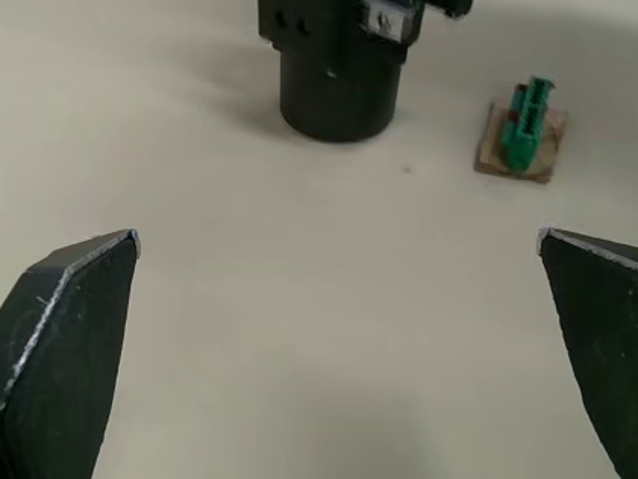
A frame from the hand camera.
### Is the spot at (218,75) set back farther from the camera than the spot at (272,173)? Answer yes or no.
Yes.

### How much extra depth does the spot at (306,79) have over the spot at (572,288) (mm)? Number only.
121

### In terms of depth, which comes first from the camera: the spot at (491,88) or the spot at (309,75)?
spot at (309,75)

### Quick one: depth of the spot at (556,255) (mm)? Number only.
100

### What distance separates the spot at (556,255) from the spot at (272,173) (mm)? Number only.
136

